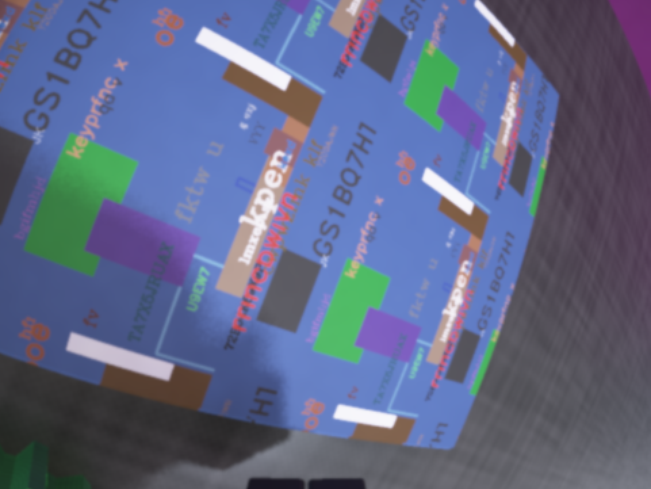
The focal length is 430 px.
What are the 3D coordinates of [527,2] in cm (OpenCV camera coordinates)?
(8.7, -10.5, 14.9)

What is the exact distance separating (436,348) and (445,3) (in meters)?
0.103

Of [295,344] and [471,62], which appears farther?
[471,62]

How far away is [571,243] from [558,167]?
3.7cm

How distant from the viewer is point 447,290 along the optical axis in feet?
0.386

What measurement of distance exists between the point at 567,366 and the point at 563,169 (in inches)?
3.87

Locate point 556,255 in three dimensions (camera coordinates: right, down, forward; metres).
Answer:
(0.102, 0.003, 0.168)

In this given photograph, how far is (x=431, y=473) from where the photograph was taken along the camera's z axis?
0.454 feet

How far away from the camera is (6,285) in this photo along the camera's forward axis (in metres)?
0.061

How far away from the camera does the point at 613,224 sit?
0.669 feet

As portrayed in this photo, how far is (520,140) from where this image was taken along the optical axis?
0.132 metres

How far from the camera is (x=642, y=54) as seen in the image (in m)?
0.357

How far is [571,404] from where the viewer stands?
0.198 meters

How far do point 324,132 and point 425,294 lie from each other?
0.051 metres

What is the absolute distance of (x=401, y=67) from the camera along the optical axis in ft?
0.338

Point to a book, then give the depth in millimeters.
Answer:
(209, 174), 80 millimeters
